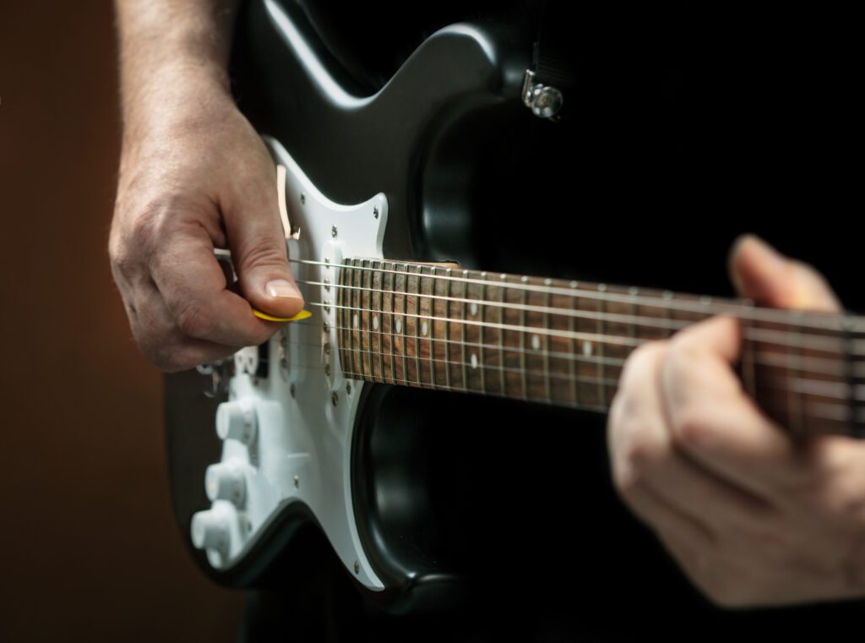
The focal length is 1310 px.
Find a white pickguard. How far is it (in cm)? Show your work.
Position in the image: (317, 400)
Opposite edges: (233, 563), (330, 204)
Size in the image = √((330 − 233)² + (563 − 204)²) = 372 px
True size ≈ 18.2 cm
Distance from the camera = focal length × true size ÷ size in the image = 1310 × 18.2 ÷ 372 = 64.1 cm
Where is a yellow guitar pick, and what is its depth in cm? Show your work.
Position in the image: (282, 318)
Opposite edges: (252, 313), (312, 316)
Size in the image = √((312 − 252)² + (316 − 313)²) = 60 px
True size ≈ 2.7 cm
Distance from the camera = focal length × true size ÷ size in the image = 1310 × 2.7 ÷ 60 = 59.0 cm
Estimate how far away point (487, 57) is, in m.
0.513
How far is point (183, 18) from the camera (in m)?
0.715
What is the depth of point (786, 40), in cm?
47.4
